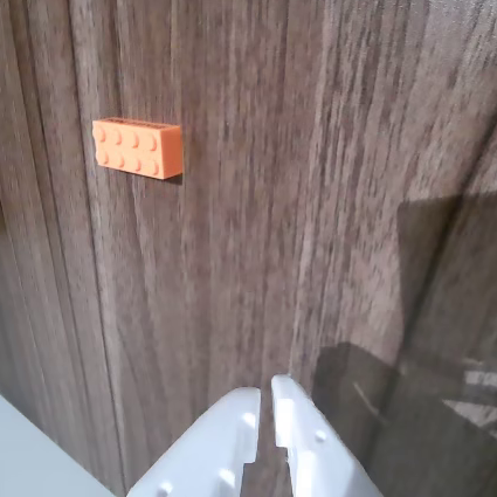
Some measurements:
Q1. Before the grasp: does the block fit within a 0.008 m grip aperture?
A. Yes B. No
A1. B

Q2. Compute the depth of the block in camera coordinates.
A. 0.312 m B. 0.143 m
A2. B

